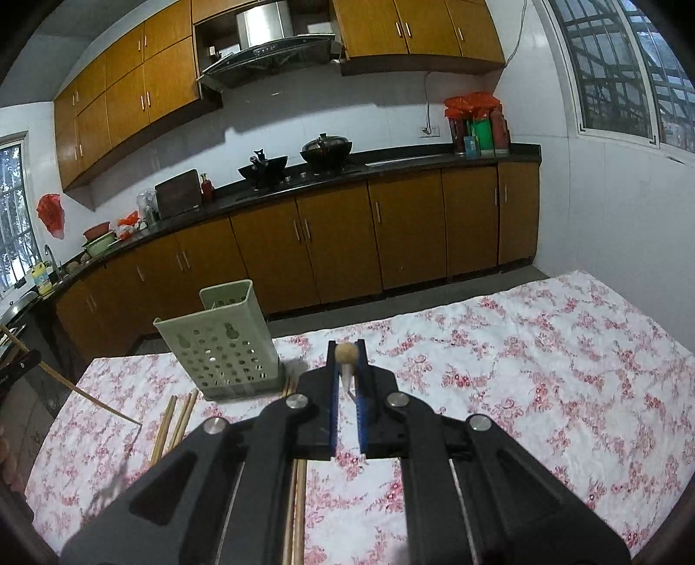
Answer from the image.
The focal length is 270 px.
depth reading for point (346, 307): 1.66 m.
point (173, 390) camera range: 0.35 m.
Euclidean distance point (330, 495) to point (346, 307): 1.46 m.
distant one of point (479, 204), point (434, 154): Point (434, 154).
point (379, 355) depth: 0.37 m.
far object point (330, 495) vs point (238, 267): Point (238, 267).
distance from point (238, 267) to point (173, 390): 1.20 m.
